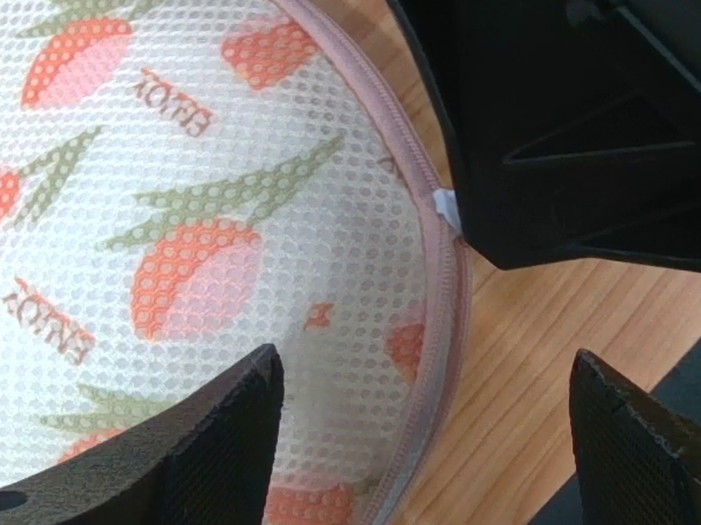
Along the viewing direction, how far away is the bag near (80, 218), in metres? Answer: 0.166 metres.
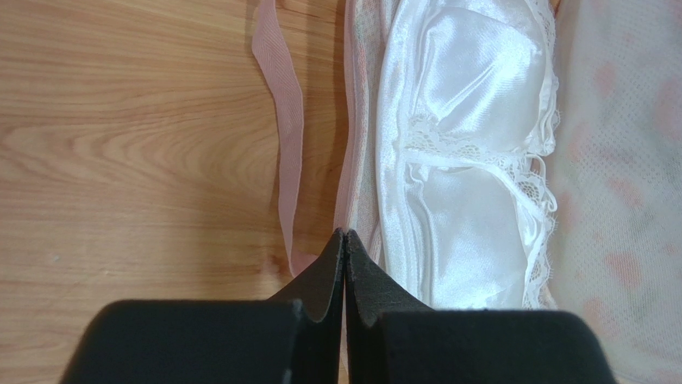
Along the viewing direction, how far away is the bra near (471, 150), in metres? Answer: 0.210 metres.
